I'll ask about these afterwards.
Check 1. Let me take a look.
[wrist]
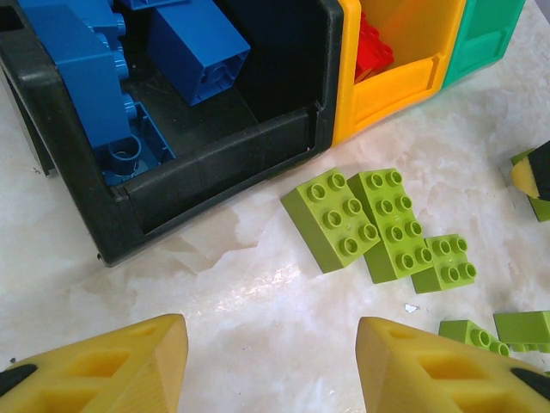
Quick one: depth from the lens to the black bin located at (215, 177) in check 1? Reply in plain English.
Around 0.137 m.
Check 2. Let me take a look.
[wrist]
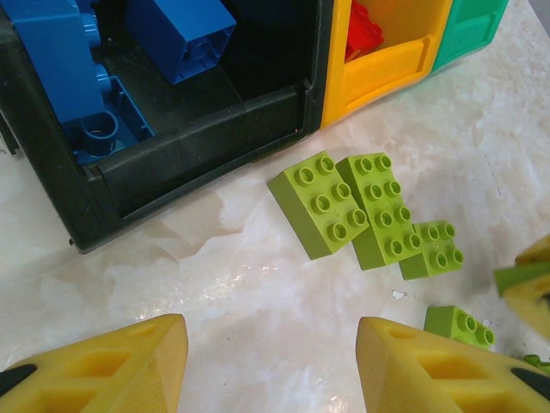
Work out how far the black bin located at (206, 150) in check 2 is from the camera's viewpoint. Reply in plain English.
Roughly 0.130 m.
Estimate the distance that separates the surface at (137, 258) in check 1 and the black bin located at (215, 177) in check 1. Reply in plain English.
Approximately 0.051 m.
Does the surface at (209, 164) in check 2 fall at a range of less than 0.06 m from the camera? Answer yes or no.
No
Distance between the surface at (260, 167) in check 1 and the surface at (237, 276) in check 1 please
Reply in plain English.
Close to 0.054 m.
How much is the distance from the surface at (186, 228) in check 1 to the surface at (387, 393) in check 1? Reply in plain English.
I'd say 0.116 m.
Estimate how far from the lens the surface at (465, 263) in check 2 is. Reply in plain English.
The depth is 0.240 m.
